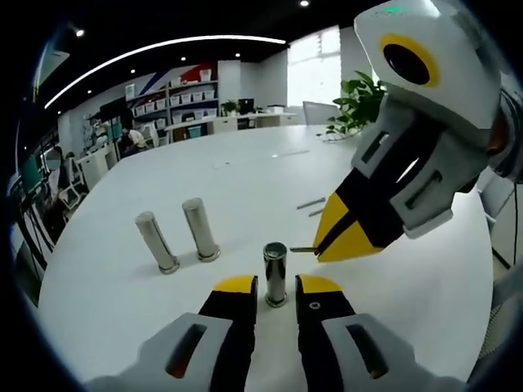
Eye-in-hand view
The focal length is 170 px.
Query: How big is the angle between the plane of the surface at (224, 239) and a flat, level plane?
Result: Approx. 0 deg.
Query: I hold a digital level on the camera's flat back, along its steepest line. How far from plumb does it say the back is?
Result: Approx. 29 deg.
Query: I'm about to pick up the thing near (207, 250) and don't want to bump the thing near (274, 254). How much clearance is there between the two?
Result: Approx. 7.0 centimeters.
